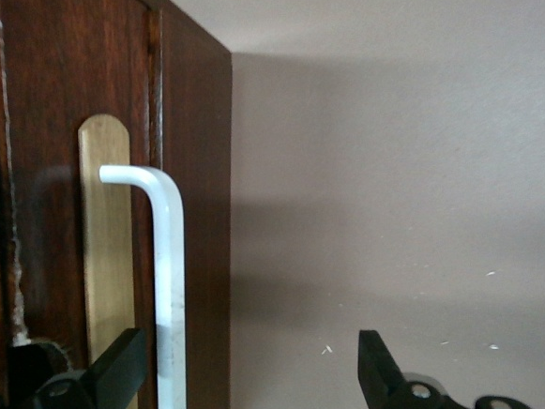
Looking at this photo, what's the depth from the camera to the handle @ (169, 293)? 0.147 meters.
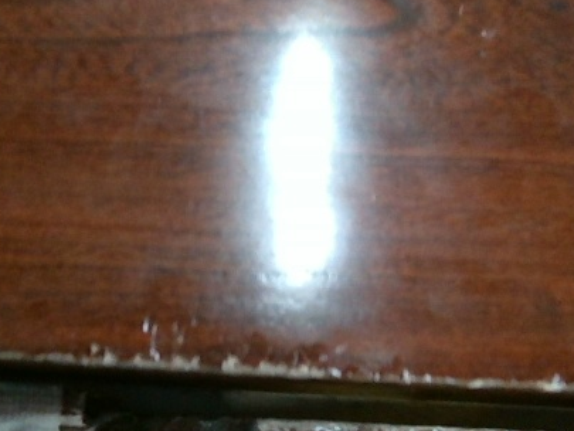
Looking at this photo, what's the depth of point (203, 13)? 0.146 meters.
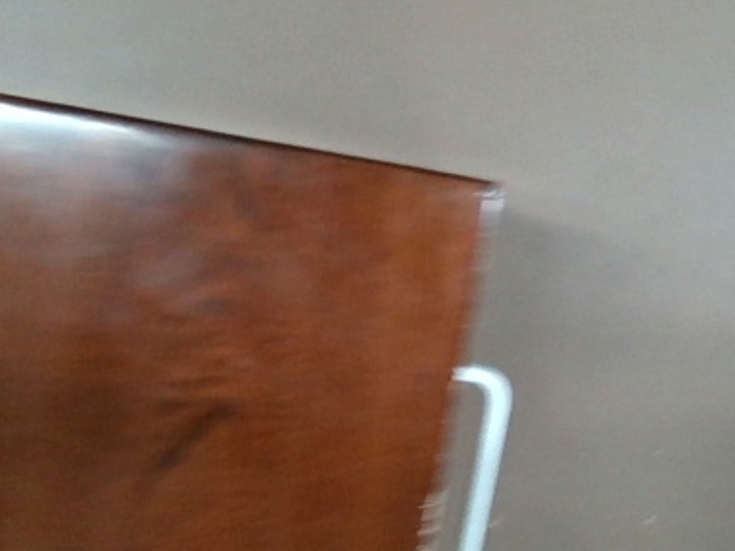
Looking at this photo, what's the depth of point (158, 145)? 0.319 meters.
